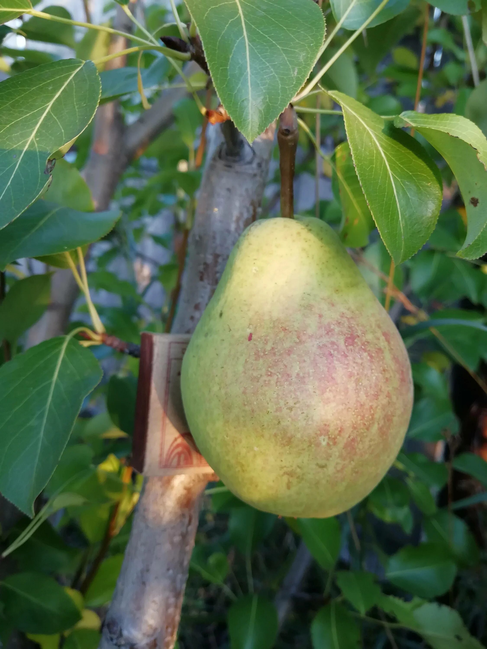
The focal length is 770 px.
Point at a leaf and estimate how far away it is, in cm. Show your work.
Pixel: (392, 178)
Endpoints: (340, 93), (422, 244)
Size in the image = √((422 - 340)² + (244 - 93)²) = 172 px
True size ≈ 5.7 cm
Depth = focal length × true size / size in the image = 770 × 5.7 / 172 = 25.5 cm
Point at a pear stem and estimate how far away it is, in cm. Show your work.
Pixel: (287, 158)
Endpoints: (286, 218), (290, 104)
Size in the image = √((290 - 286)² + (218 - 104)²) = 114 px
True size ≈ 4.1 cm
Depth = focal length × true size / size in the image = 770 × 4.1 / 114 = 27.7 cm
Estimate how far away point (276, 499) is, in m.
0.270
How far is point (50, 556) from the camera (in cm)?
38.9
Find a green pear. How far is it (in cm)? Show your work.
Pixel: (295, 373)
Endpoints: (282, 220), (311, 516)
Size in the image = √((311 - 282)² + (516 - 220)²) = 297 px
True size ≈ 10.5 cm
Depth = focal length × true size / size in the image = 770 × 10.5 / 297 = 27.2 cm
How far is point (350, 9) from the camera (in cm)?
30.2
